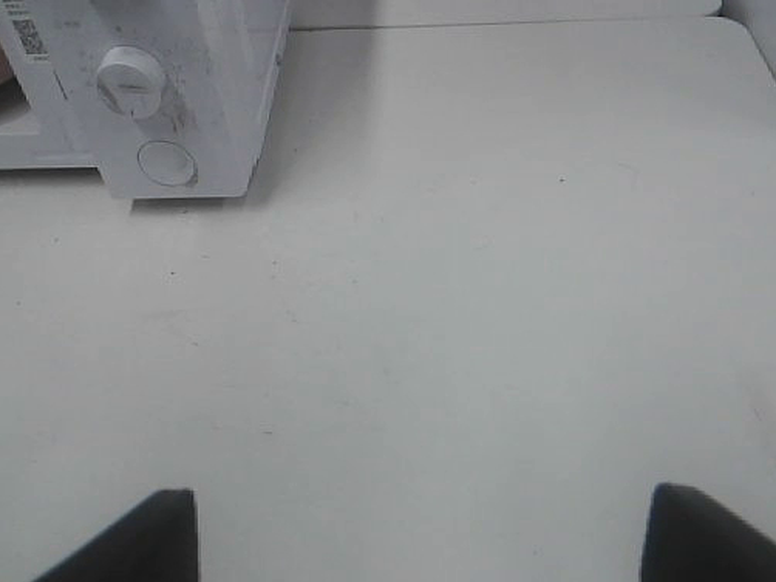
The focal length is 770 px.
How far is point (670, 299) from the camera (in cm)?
47.6
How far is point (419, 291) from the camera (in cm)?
48.6
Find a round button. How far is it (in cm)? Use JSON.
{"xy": [167, 163], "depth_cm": 49.9}
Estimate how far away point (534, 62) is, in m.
0.646
